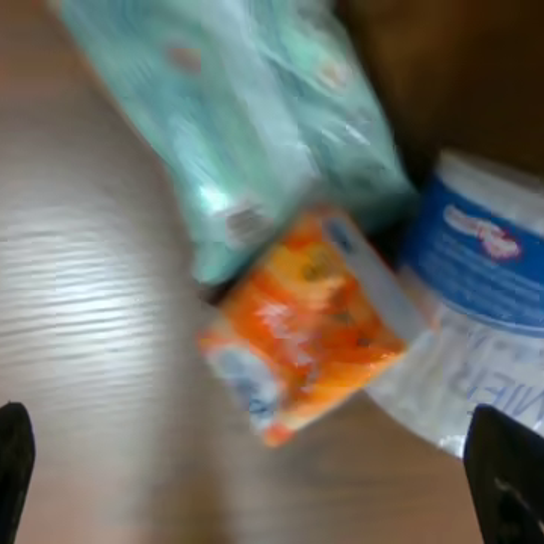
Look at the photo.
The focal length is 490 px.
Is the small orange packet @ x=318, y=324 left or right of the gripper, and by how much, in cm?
right 2.3 centimeters
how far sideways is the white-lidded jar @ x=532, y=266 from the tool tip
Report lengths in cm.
right 8.1 centimeters
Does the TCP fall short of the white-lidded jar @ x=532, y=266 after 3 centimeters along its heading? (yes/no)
yes
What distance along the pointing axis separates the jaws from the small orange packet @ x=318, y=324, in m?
0.063 meters
